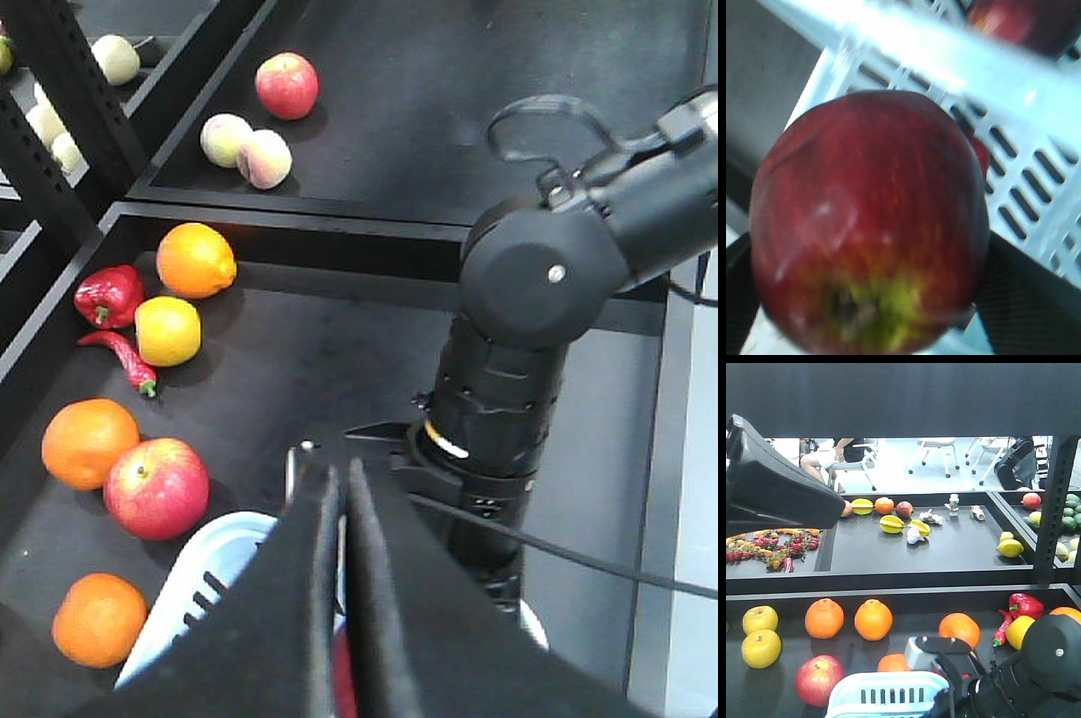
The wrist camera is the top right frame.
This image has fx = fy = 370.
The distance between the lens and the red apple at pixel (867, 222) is 8.2 centimetres.
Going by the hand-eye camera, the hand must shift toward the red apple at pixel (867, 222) up.
